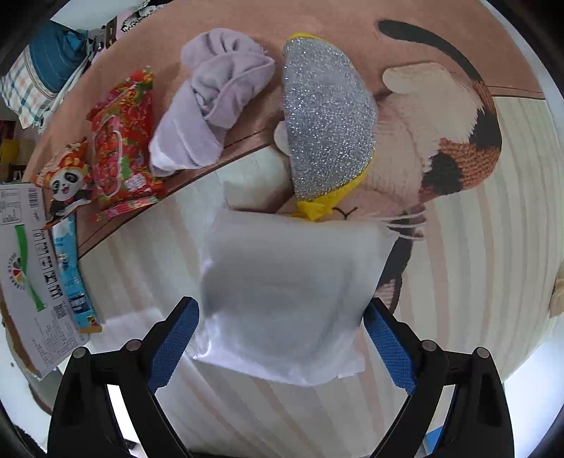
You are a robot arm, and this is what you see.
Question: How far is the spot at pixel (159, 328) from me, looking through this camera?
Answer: I'd say 7.9 cm.

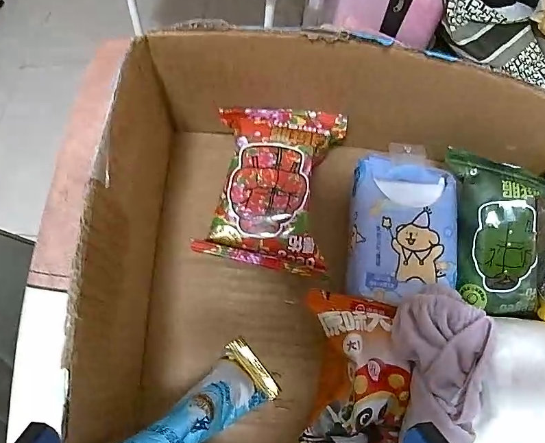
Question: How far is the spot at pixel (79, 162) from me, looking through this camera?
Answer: I'd say 29.5 cm.

